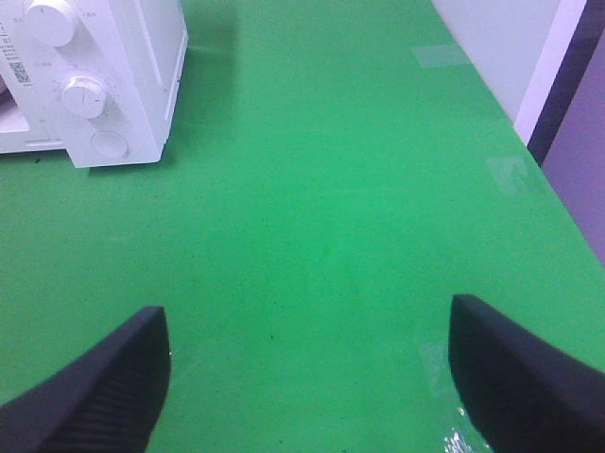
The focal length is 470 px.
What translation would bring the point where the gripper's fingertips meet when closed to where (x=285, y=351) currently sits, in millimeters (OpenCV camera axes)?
(-15, 85, 263)

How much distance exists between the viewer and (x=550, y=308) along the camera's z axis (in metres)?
0.41

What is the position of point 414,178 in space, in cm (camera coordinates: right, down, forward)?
(12.1, -3.2, 51.3)

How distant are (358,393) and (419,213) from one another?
0.642ft

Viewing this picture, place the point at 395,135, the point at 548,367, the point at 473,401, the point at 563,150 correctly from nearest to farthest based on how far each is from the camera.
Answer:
the point at 548,367 < the point at 473,401 < the point at 395,135 < the point at 563,150

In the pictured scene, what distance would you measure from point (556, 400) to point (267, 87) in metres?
0.60

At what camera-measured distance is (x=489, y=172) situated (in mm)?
517

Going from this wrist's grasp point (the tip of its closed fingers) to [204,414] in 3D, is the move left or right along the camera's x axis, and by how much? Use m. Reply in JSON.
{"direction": "left", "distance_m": 0.073}

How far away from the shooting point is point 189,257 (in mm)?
450

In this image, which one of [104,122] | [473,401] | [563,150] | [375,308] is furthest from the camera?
[563,150]

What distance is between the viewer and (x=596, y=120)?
109.3 cm

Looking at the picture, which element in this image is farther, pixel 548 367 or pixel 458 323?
pixel 458 323

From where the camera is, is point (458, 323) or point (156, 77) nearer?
point (458, 323)

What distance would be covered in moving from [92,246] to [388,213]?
11.60 inches

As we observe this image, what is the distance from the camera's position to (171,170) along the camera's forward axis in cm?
53.0

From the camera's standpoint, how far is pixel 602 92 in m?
1.07

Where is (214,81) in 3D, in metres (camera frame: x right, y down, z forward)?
(-0.122, -0.174, 0.648)

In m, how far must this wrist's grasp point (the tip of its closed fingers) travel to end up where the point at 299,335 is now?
0.28

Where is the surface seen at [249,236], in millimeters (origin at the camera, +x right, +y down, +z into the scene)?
(-53, 28, 464)

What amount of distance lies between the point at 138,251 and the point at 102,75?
16.7 cm

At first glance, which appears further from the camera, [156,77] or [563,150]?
[563,150]

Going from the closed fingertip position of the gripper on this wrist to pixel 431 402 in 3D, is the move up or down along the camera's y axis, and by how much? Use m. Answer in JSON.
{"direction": "down", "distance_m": 0.114}

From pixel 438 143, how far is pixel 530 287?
0.20m

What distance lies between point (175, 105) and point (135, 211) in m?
0.18

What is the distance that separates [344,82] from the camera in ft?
2.10

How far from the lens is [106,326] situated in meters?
0.40

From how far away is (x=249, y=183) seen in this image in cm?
51.4
